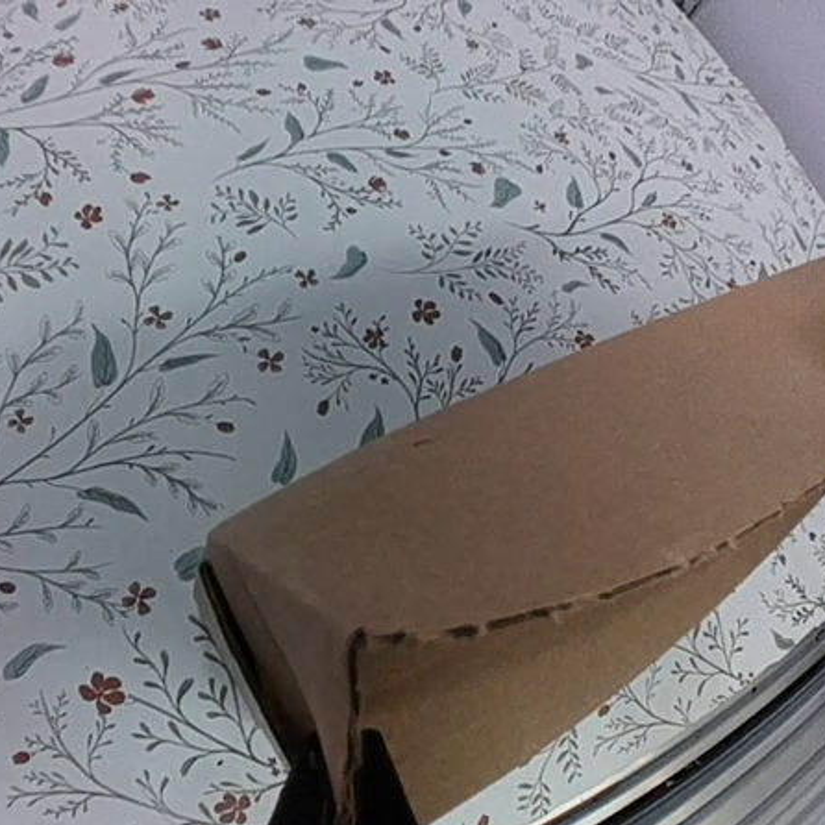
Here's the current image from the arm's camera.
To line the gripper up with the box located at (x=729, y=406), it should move 8.3 cm to the right and 4.3 cm up.
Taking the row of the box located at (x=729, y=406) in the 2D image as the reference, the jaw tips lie below it.
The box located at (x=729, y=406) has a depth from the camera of 11.7 cm.
